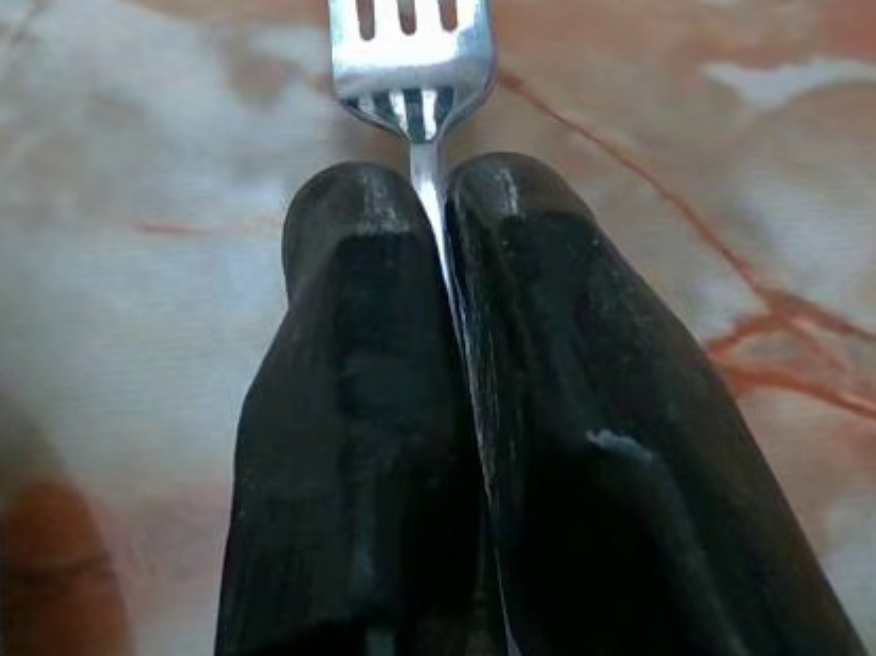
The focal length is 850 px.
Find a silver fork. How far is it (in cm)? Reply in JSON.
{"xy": [415, 83], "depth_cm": 13.3}
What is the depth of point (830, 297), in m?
0.126
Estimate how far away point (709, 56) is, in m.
0.157
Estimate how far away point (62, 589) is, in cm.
10.1
